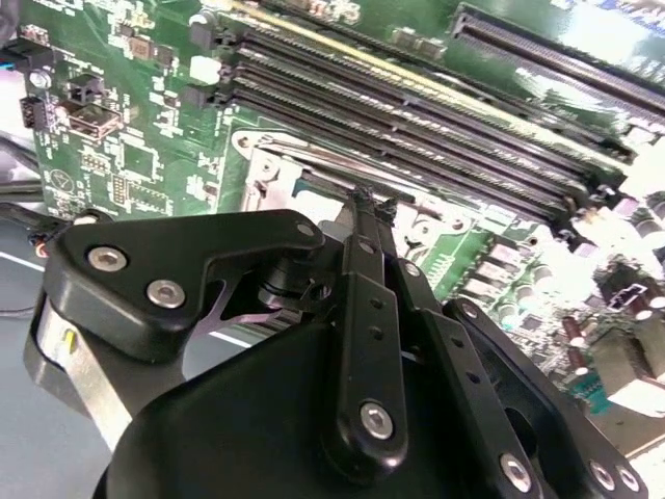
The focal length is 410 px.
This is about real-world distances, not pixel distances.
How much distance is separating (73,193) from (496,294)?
0.211 meters

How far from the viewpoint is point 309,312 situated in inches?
4.31

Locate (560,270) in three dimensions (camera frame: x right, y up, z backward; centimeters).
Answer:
(9.9, -1.0, -17.6)

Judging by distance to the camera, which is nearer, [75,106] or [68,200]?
[75,106]

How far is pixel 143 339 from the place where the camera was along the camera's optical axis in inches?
2.65

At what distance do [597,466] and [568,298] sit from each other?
121 millimetres

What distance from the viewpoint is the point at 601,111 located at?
13.5 cm

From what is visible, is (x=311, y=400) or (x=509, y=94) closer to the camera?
(x=311, y=400)

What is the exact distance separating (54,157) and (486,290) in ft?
0.686

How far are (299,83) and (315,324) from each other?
0.095 meters

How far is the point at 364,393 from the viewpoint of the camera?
66 millimetres

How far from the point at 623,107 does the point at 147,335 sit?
0.476ft

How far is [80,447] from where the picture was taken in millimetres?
177

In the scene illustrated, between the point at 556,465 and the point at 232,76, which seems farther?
the point at 232,76

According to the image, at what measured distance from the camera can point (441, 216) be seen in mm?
169

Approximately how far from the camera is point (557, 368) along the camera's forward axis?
0.212 meters

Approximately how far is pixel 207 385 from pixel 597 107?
5.70 inches

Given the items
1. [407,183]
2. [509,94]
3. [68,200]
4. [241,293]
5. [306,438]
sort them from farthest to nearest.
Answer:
[68,200] → [407,183] → [509,94] → [241,293] → [306,438]

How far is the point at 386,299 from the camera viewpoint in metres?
0.095

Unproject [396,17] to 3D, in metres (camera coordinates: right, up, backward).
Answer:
(0.021, 0.073, -0.130)

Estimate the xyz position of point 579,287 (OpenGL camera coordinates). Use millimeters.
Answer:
(109, -18, -179)

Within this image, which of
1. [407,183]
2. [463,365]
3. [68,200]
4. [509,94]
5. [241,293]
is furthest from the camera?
[68,200]

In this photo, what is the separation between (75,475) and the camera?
6.66 inches
